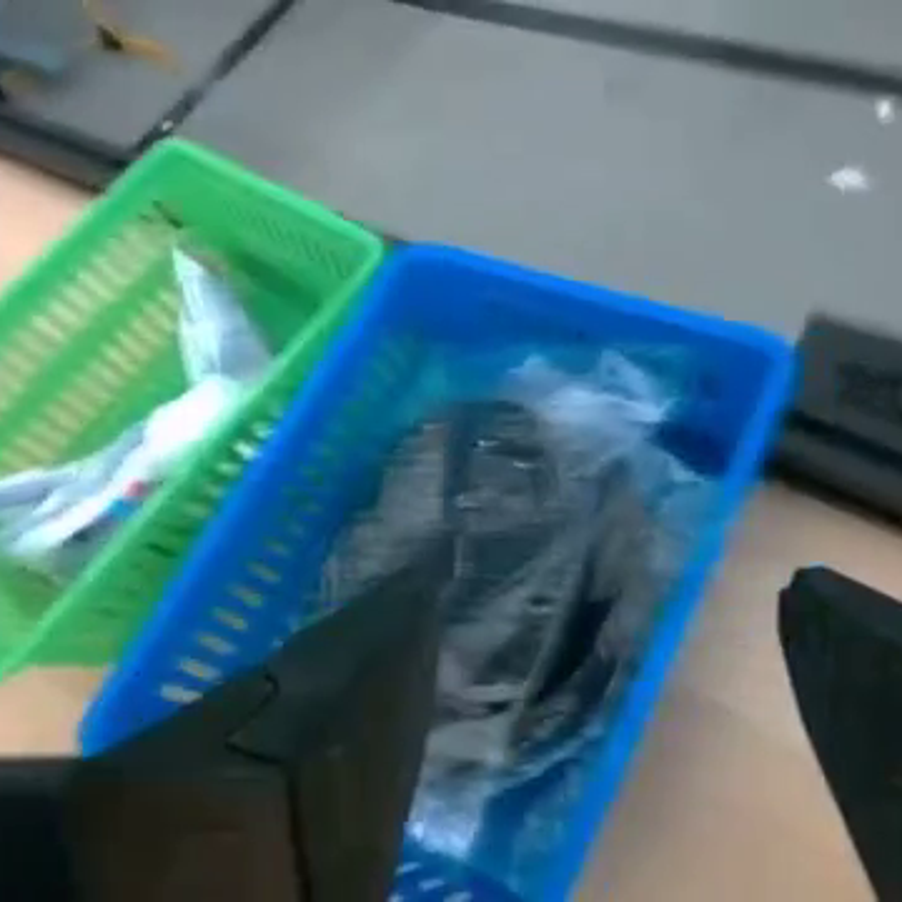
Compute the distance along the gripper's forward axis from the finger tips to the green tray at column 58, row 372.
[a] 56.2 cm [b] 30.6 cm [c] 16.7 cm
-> [c]
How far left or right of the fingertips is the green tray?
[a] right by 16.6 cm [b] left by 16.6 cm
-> [b]
